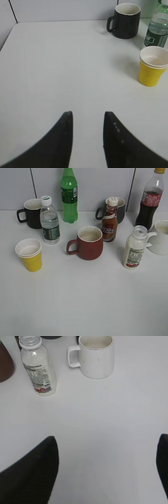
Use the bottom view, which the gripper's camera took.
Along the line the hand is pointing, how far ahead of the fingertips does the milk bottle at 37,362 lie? Roughly 27.5 cm.
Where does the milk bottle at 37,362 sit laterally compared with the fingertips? Left 13.1 cm.
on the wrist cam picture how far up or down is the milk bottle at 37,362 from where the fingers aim Up 0.4 cm.
